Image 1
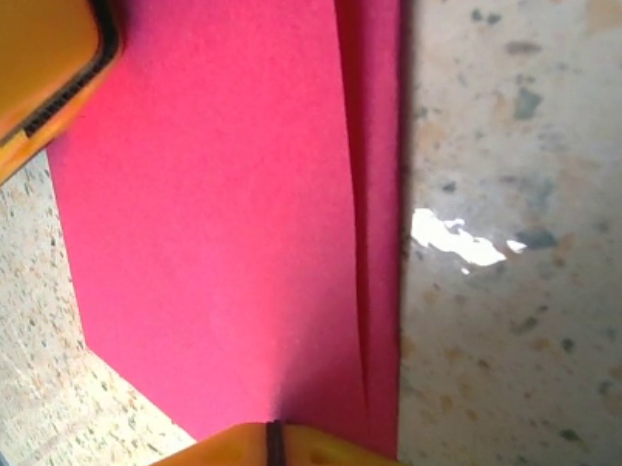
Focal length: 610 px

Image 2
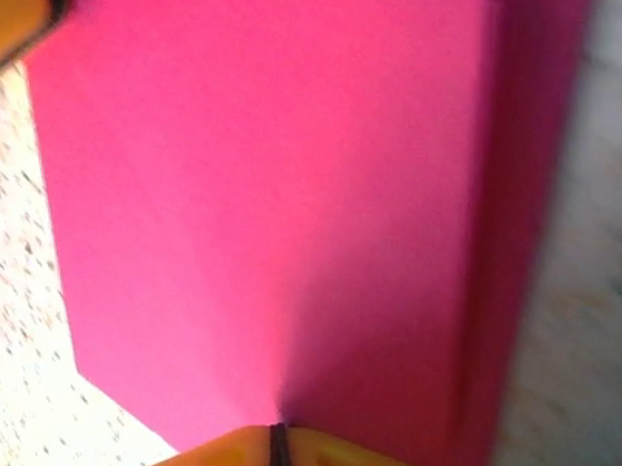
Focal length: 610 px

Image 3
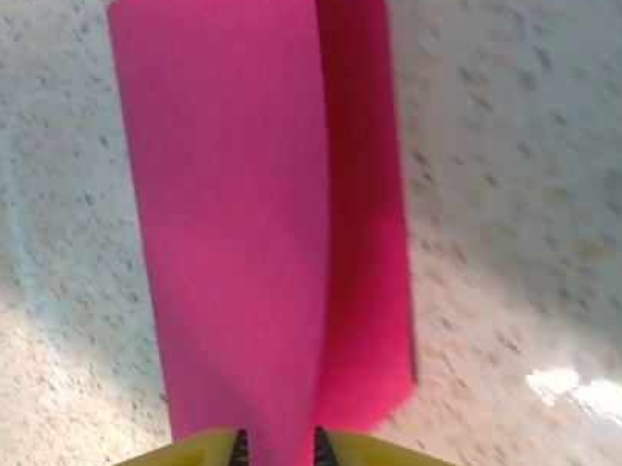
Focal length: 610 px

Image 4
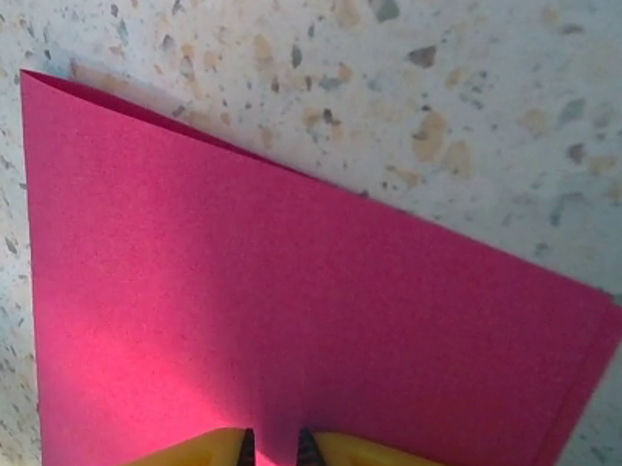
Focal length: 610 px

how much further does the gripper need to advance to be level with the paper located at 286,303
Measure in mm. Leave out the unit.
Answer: 5
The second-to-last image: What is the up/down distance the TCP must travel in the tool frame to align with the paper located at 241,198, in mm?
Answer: 12 up
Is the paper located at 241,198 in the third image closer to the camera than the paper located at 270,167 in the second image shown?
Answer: No.
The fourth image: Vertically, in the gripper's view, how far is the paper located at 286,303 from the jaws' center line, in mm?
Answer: 25 up
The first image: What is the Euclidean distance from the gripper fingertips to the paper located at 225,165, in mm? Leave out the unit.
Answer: 46
